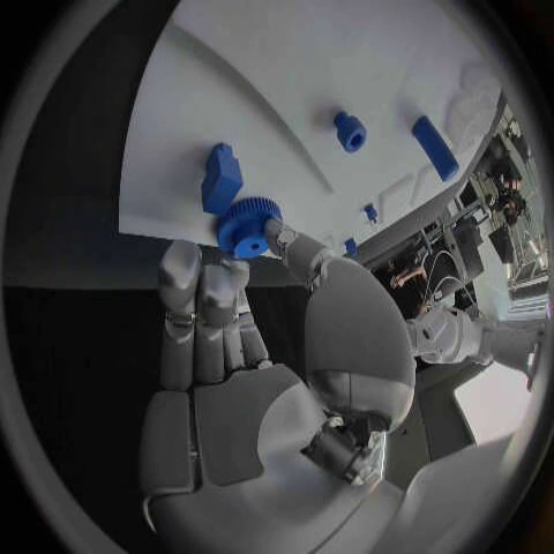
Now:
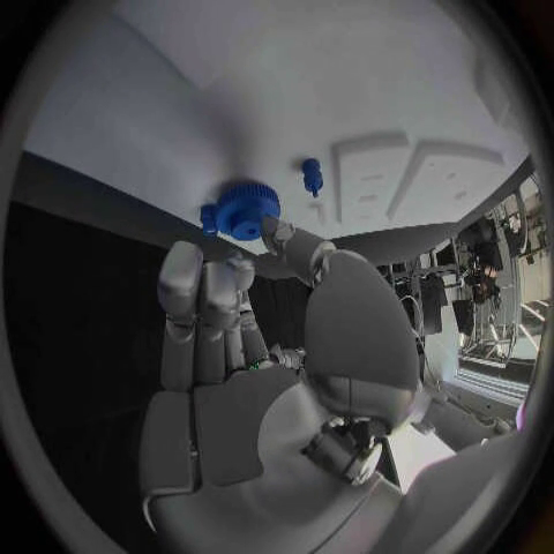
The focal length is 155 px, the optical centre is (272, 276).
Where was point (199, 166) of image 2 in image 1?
[314, 227]
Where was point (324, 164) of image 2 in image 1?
[375, 203]
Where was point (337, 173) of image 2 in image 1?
[381, 204]
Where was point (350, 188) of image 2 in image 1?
[388, 207]
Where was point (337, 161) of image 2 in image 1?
[382, 200]
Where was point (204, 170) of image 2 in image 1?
[316, 227]
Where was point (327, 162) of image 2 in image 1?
[376, 201]
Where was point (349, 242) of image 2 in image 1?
[386, 231]
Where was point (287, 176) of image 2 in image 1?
[356, 215]
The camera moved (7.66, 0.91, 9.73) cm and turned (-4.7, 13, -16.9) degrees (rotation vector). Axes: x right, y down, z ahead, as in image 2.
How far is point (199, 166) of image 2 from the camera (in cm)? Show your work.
In image 1: (314, 227)
Lens distortion: too large to triangulate
Depth ≈ 9.3 cm
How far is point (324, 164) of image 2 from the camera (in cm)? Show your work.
In image 1: (375, 203)
Lens distortion: too large to triangulate
Depth ≈ 9.9 cm
